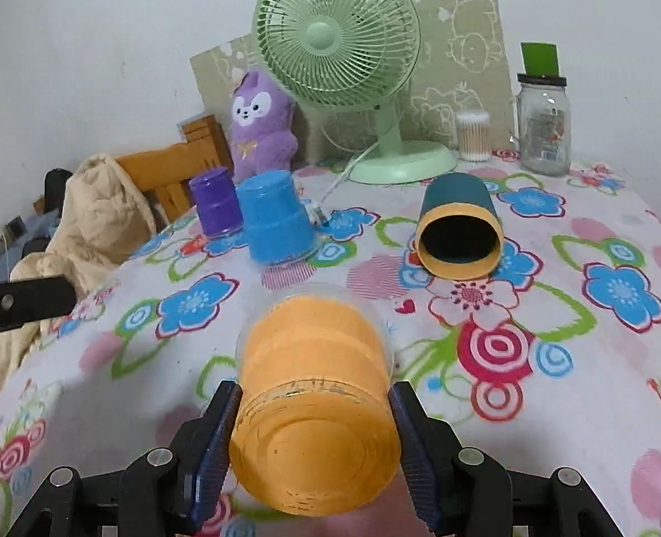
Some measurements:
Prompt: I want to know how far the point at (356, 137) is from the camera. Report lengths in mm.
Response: It's 615mm away.

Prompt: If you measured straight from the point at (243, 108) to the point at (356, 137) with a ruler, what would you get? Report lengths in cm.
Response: They're about 21.3cm apart.

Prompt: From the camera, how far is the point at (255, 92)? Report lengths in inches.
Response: 21.8in, roughly.

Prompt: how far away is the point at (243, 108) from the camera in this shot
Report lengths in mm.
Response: Around 560mm.

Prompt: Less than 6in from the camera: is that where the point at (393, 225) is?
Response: no

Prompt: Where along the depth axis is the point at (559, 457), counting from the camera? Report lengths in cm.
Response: Depth: 12.0cm.

